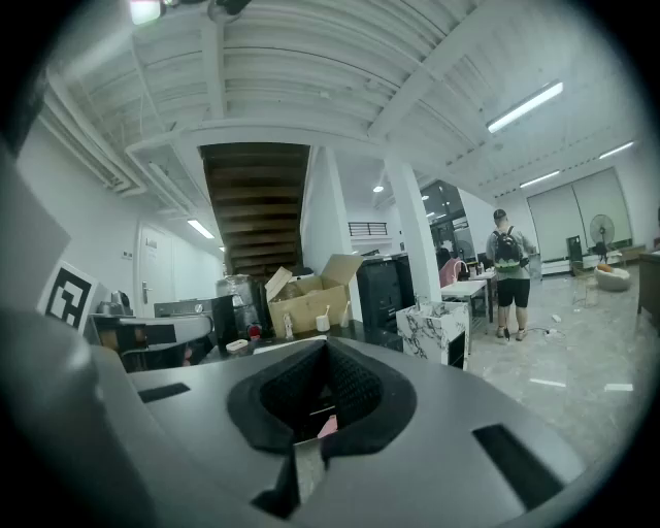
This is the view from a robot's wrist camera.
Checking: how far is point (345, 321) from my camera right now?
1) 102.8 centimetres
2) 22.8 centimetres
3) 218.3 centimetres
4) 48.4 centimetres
1
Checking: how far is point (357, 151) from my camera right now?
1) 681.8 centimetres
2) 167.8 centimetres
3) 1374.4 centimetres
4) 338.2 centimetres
2
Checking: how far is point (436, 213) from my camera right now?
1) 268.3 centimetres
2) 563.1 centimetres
2
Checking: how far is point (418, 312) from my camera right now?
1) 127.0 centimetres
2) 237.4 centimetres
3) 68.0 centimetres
1
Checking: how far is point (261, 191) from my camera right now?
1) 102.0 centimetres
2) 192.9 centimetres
2
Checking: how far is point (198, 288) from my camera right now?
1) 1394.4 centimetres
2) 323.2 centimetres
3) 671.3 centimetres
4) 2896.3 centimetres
2
